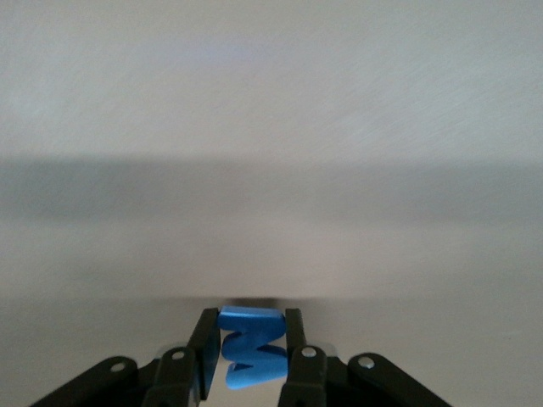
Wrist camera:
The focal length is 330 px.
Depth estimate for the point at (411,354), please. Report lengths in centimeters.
Measured from the camera, the point at (411,354) is 17.9 cm away.
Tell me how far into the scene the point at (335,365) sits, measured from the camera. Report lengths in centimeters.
The z-distance from the camera to the point at (335,365) is 11.7 cm.
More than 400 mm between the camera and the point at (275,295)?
no
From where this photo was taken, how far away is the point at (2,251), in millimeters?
From the lens, the point at (2,251) is about 163 mm away.
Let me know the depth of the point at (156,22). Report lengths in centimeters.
Measured from the camera, the point at (156,22) is 14.7 cm away.
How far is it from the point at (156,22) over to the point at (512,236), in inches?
Straight-line distance, the point at (156,22) to the point at (512,236): 8.0 in.
